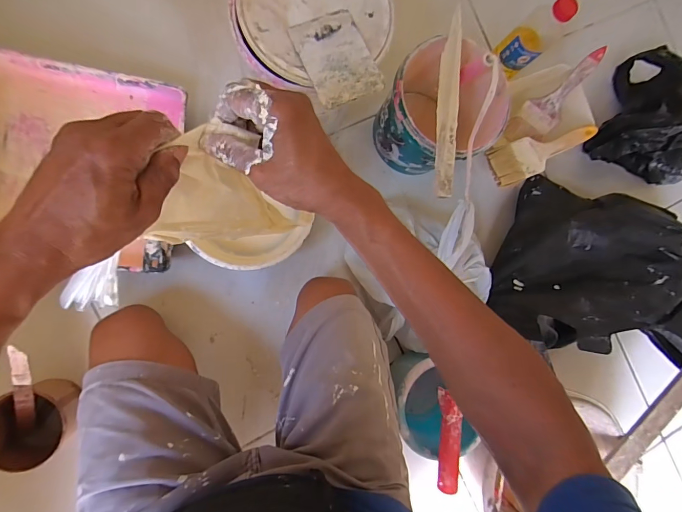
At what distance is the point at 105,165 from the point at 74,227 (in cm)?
3.9

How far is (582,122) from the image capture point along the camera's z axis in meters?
0.636

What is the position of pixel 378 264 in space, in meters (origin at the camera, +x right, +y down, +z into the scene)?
(0.027, 0.006, 0.266)

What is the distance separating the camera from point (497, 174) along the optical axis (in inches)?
22.71

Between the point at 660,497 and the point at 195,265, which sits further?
the point at 660,497

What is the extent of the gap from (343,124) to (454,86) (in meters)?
0.216

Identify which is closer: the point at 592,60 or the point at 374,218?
the point at 374,218

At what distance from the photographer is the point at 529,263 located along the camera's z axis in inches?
23.65

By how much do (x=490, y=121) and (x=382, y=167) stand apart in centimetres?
18.8

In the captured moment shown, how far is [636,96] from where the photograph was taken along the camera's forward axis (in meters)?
0.725

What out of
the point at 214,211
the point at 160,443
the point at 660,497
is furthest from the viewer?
the point at 660,497

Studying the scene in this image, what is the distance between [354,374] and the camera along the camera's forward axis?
456mm

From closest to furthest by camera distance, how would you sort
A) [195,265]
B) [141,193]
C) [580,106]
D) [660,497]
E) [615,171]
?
[141,193], [195,265], [580,106], [615,171], [660,497]

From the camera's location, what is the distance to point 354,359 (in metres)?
0.468

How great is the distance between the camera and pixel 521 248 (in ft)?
1.972

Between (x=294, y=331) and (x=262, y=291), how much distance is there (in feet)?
0.388

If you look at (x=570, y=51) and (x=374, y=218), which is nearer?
(x=374, y=218)

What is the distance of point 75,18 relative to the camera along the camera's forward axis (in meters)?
0.572

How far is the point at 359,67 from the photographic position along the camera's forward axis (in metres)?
0.424

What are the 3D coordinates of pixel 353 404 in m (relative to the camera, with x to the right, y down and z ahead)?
(0.014, 0.176, 0.433)

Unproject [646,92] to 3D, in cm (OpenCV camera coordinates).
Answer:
(58.6, -31.4, 70.4)

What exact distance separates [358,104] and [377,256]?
45.8 cm

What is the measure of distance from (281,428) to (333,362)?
111mm
